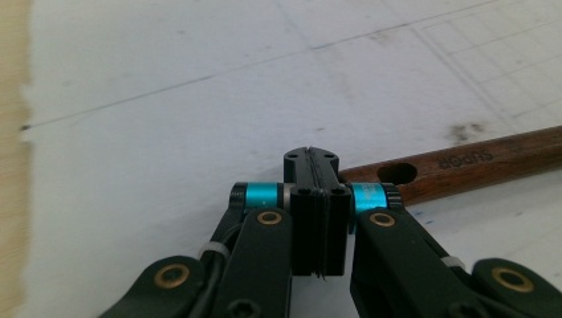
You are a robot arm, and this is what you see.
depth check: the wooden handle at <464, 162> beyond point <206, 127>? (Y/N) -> N
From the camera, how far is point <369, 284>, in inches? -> Along the camera's viewing axis, point <369, 284> is 2.7 inches out.
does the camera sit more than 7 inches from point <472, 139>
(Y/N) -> N
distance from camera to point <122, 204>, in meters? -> Point <122, 204> has a depth from the camera of 0.110 meters.
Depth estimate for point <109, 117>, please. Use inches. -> Looking through the camera, point <109, 117> is about 5.1 inches away.
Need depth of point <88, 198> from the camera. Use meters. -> Point <88, 198> has a depth from the camera of 0.110 meters.
